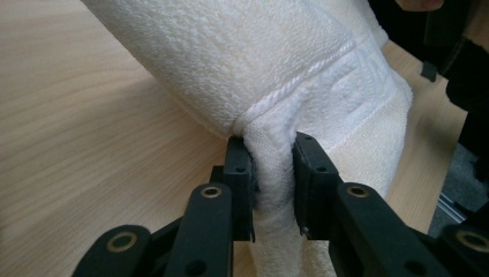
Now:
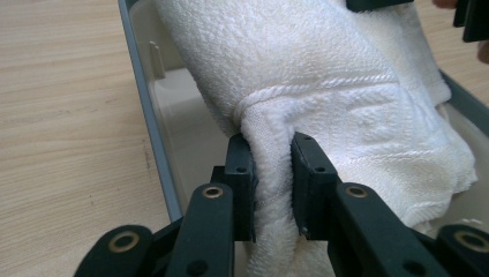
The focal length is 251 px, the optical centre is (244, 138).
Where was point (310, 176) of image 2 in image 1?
on the gripper
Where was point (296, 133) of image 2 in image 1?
moved
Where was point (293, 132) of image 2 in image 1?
moved
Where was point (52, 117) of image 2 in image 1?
out of view
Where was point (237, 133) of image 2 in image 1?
moved
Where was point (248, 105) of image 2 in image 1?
moved
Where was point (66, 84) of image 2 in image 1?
out of view
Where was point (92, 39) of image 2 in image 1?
out of view
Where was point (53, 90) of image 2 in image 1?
out of view
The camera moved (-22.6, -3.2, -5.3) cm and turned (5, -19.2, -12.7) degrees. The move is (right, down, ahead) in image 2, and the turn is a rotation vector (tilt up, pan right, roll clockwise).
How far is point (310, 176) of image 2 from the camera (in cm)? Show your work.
Same point in image 1: it moves with the camera, so can't triangulate
Estimated depth ≈ 7.6 cm
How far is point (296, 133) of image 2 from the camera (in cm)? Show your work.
Same point in image 1: it moved, so can't triangulate
Estimated depth ≈ 10.1 cm
